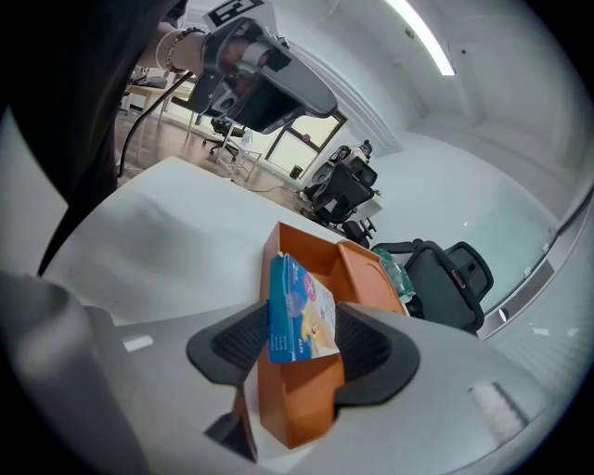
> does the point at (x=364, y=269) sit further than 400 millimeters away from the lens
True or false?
False
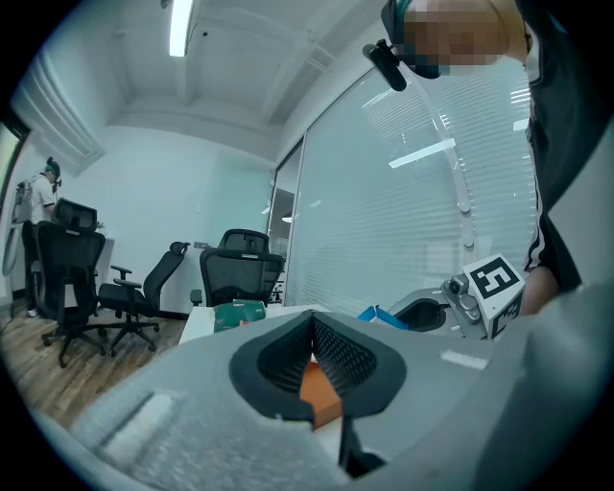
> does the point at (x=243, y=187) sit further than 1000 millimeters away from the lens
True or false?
True
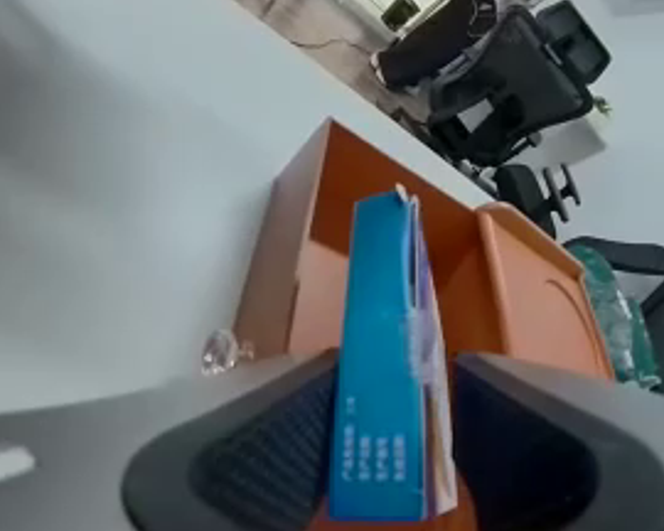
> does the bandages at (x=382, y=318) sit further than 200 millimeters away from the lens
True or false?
False
